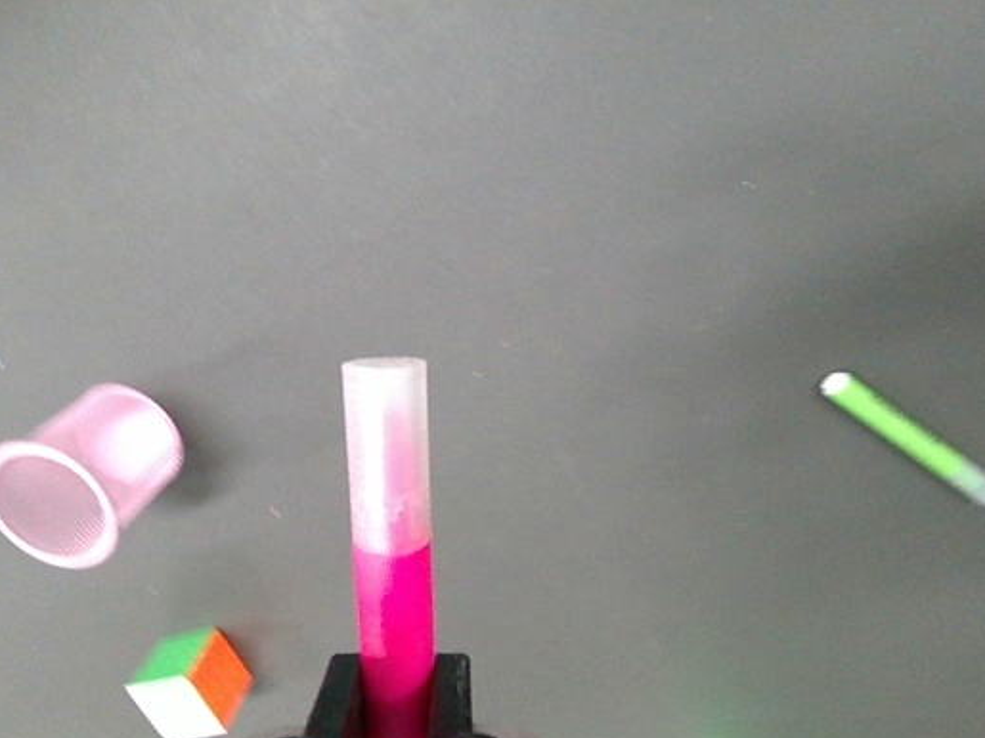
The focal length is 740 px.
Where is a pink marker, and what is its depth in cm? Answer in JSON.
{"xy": [385, 389], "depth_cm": 13.7}
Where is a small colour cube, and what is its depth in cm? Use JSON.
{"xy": [194, 681], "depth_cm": 58.4}
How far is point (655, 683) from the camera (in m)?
0.573
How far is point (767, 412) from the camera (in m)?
0.454
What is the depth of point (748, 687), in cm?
55.9
